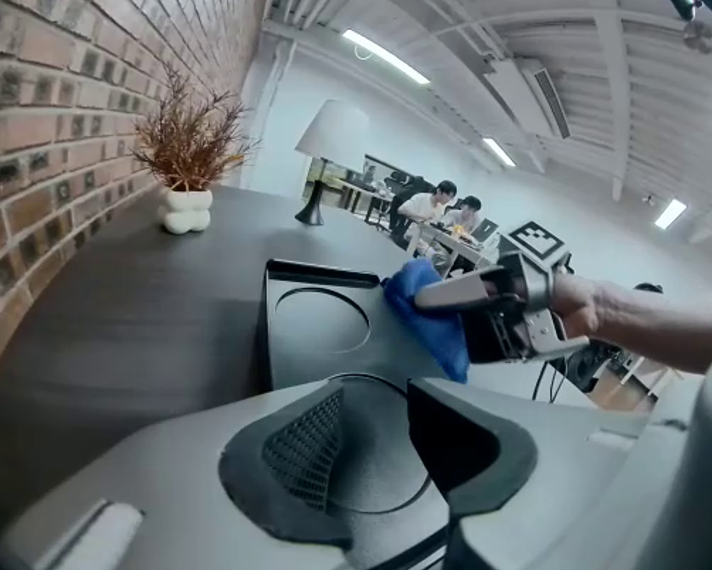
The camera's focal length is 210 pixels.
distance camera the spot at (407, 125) 335.1 centimetres
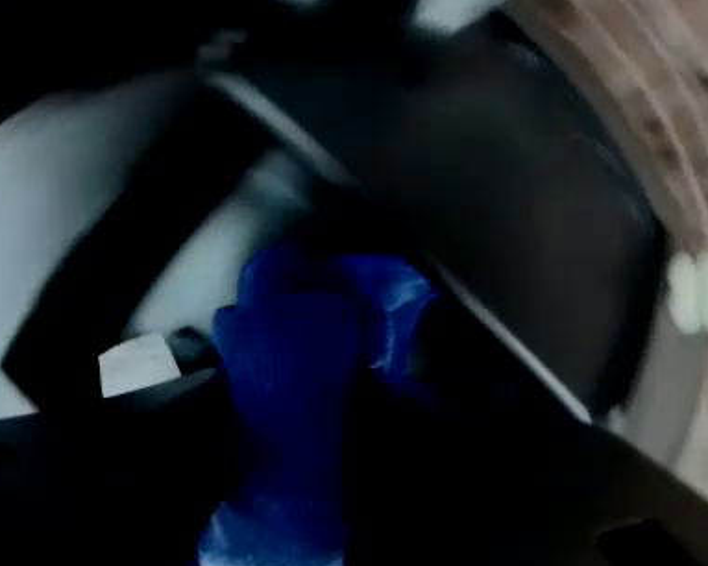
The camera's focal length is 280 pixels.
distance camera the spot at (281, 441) 7.6 centimetres
